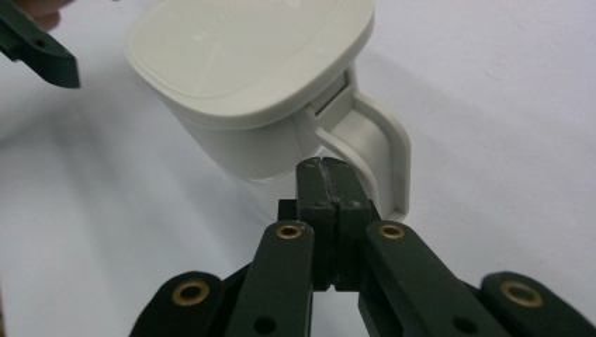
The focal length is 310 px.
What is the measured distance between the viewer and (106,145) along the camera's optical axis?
0.849 feet

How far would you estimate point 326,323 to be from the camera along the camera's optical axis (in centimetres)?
15.2

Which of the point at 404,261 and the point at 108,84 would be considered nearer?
the point at 404,261

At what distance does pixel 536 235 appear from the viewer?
149 millimetres

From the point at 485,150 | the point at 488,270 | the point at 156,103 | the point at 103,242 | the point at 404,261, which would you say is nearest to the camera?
the point at 404,261

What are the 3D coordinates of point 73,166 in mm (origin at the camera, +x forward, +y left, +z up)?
(255, 188, 1)

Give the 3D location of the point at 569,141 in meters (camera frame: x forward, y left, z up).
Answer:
(0.169, -0.151, 0.015)

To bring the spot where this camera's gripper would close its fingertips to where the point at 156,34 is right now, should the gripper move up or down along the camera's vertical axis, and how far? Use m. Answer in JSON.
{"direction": "up", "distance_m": 0.058}

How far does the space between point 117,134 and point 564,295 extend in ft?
1.032

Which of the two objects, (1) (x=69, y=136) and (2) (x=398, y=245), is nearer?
(2) (x=398, y=245)

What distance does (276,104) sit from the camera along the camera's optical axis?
0.279 feet

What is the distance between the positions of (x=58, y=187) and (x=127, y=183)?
68mm

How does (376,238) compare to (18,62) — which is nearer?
(376,238)

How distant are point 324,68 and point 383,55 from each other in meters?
0.170

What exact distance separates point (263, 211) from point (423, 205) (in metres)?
0.092

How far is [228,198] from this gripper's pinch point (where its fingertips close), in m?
0.106

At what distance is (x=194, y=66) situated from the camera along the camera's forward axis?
0.101 m

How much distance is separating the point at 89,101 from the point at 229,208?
0.683ft

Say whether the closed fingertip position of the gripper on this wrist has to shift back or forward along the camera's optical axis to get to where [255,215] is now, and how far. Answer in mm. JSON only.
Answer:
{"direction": "forward", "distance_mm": 79}

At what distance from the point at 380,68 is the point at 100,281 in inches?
9.53

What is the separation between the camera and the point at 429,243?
0.159 metres

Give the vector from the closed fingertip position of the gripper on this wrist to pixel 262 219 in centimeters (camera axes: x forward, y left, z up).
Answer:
(7.6, 3.1, -2.5)

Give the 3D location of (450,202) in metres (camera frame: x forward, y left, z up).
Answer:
(0.167, -0.084, -0.019)

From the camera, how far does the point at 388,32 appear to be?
247mm

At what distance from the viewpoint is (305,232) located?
72 mm

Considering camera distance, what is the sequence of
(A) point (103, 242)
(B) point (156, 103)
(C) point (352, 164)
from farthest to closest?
(B) point (156, 103) → (A) point (103, 242) → (C) point (352, 164)

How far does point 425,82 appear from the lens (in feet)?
0.698
